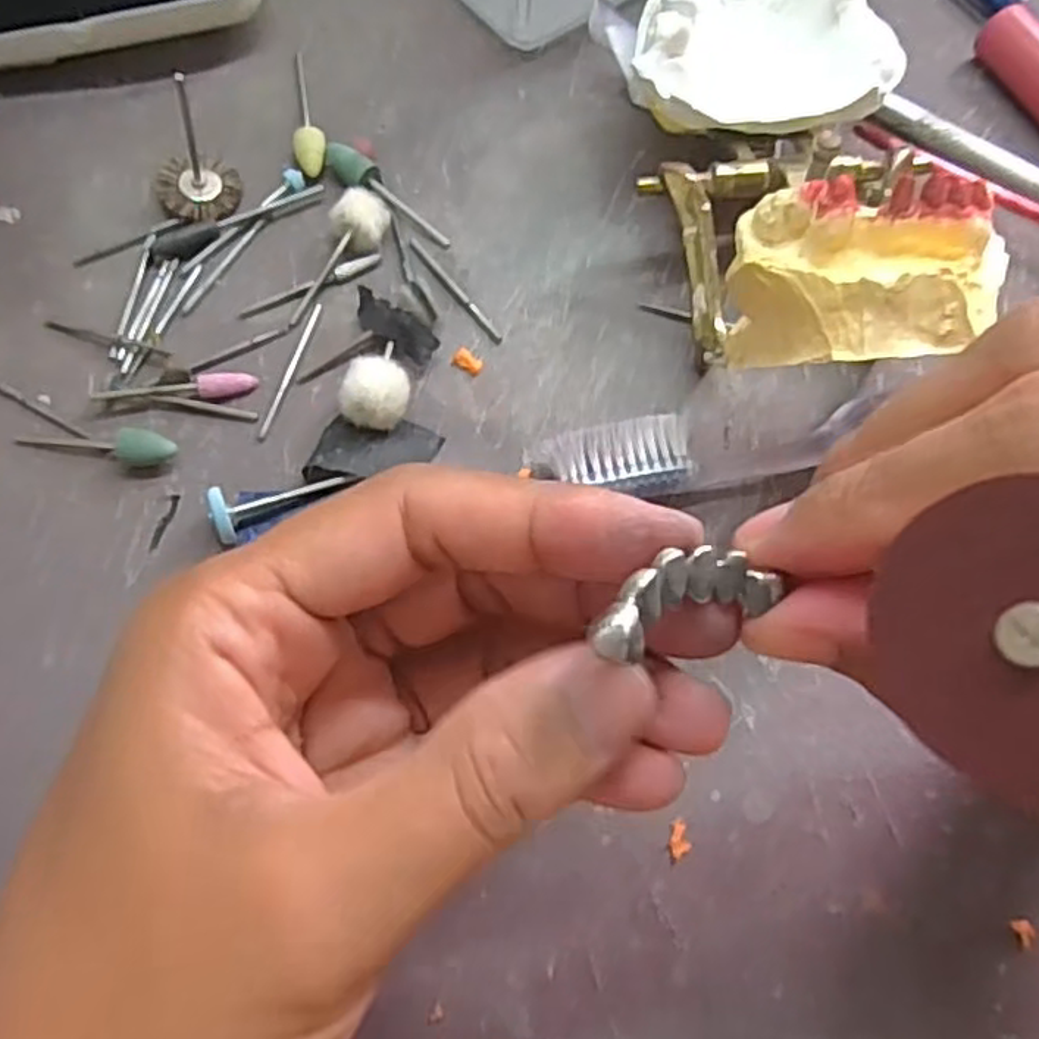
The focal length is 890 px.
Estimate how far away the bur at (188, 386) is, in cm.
24.4
